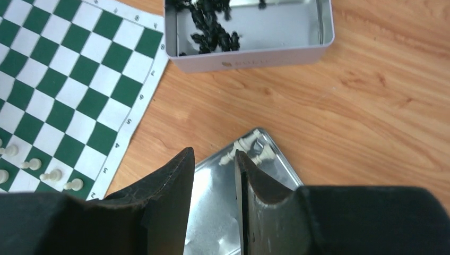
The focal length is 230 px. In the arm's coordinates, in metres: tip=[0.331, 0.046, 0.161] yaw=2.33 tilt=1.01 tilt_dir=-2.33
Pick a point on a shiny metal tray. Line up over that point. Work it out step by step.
Shiny metal tray: pixel (213, 223)
Where the gripper would land: (228, 155)
Error right in the image ≈ -0.021 m
Error up in the image ≈ -0.085 m
Image right, in the arm's axes = (cos(yaw), sin(yaw)) = (cos(2.33), sin(2.33)) = (-0.688, 0.725)
Image up, in the arm's axes = (-sin(yaw), cos(yaw)) = (-0.725, -0.688)
Move = error right × image right + error up × image up = -0.021 × (-0.688, 0.725) + (-0.085) × (-0.725, -0.688) = (0.076, 0.043) m
Target = tip + move = (0.331, 0.046) + (0.076, 0.043) = (0.407, 0.089) m
Distance to move = √(0.076² + 0.043²) = 0.087 m
Lined up already (within 0.02 m)? 0.087 ≥ 0.02, so no
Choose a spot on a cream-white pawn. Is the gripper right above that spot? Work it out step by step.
Cream-white pawn: pixel (53, 176)
Where the gripper would land: (228, 155)
Error right in the image ≈ -0.239 m
Error up in the image ≈ -0.028 m
Image right, in the arm's axes = (cos(yaw), sin(yaw)) = (cos(2.33), sin(2.33)) = (-0.688, 0.725)
Image up, in the arm's axes = (-sin(yaw), cos(yaw)) = (-0.725, -0.688)
Move = error right × image right + error up × image up = -0.239 × (-0.688, 0.725) + (-0.028) × (-0.725, -0.688) = (0.185, -0.154) m
Target = tip + move = (0.331, 0.046) + (0.185, -0.154) = (0.516, -0.108) m
Distance to move = √(0.185² + (-0.154)²) = 0.241 m
Lined up (within 0.02 m)? 0.241 ≥ 0.02, so no
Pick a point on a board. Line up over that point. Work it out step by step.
Board: pixel (83, 57)
Where the gripper would land: (228, 155)
Error right in the image ≈ -0.210 m
Error up in the image ≈ 0.142 m
Image right, in the arm's axes = (cos(yaw), sin(yaw)) = (cos(2.33), sin(2.33)) = (-0.688, 0.725)
Image up, in the arm's axes = (-sin(yaw), cos(yaw)) = (-0.725, -0.688)
Move = error right × image right + error up × image up = -0.210 × (-0.688, 0.725) + 0.142 × (-0.725, -0.688) = (0.042, -0.250) m
Target = tip + move = (0.331, 0.046) + (0.042, -0.250) = (0.373, -0.204) m
Distance to move = √(0.042² + (-0.250)²) = 0.254 m
Lined up already (within 0.02 m)? 0.254 ≥ 0.02, so no
